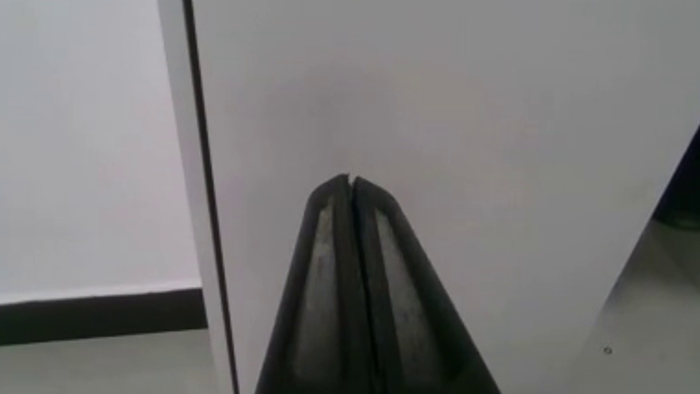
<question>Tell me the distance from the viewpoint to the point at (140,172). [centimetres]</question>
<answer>52.9 cm</answer>
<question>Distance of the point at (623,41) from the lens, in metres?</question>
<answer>0.235 m</answer>
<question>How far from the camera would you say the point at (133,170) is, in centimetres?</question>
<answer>52.6 cm</answer>
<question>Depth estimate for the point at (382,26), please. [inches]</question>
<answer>8.1 in</answer>
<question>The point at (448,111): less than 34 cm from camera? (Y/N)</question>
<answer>Y</answer>
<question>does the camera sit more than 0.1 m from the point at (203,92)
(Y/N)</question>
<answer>Y</answer>
